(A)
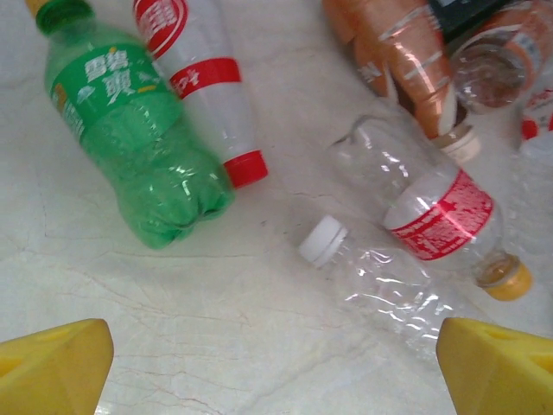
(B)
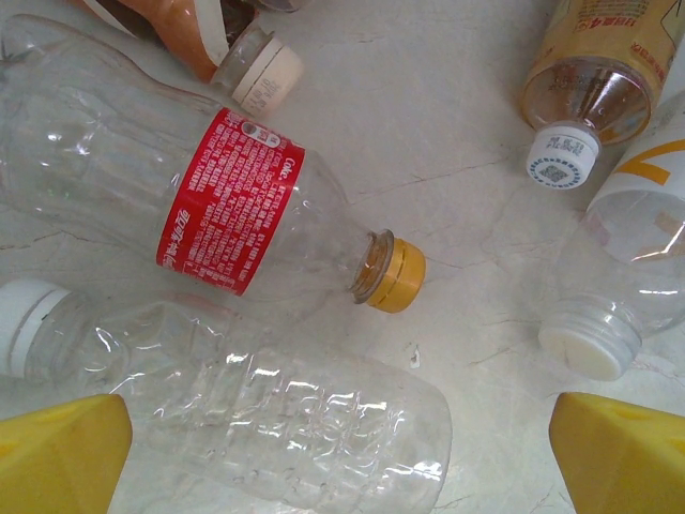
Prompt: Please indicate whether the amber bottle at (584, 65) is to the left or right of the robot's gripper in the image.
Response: right

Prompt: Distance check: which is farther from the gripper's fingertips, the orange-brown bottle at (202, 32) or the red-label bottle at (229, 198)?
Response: the orange-brown bottle

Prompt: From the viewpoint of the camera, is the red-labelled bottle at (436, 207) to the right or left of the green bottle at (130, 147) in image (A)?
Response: right

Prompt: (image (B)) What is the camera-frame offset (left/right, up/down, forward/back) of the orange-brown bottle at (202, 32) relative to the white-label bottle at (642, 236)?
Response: 20.0 cm to the left, 7.5 cm up and 4.3 cm back

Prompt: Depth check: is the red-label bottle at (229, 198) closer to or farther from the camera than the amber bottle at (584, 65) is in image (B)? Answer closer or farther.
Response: closer

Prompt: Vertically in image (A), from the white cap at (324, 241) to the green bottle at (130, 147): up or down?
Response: up

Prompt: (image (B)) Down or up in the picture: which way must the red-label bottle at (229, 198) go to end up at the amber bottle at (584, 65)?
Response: up

